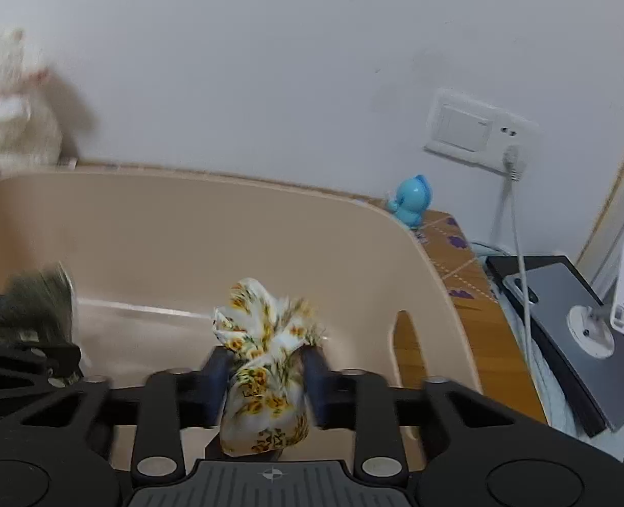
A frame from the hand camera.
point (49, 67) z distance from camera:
33.4 cm.
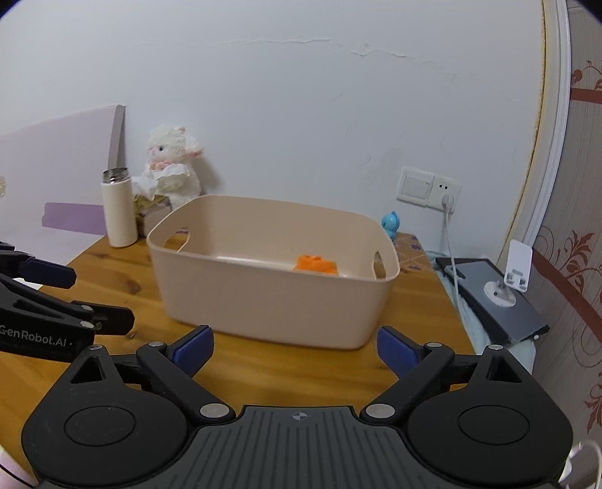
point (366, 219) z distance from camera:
42.8 cm.
